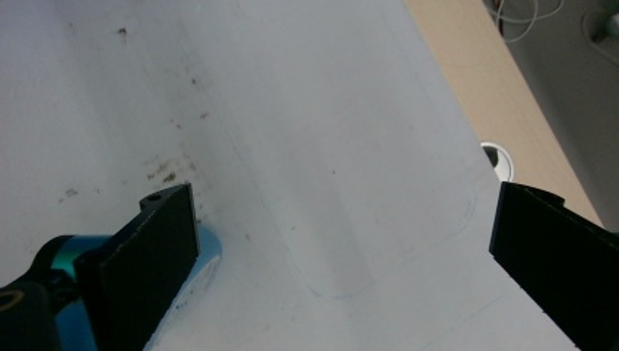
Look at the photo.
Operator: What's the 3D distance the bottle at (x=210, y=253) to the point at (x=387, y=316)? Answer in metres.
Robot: 0.161 metres
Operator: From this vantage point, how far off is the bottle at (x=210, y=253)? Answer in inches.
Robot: 10.2 inches
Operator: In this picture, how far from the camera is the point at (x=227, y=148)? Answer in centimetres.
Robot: 27.6 centimetres
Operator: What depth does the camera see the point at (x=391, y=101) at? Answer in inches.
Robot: 11.5 inches
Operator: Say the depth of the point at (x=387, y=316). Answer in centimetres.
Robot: 27.7 centimetres
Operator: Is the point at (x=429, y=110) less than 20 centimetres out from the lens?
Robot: No
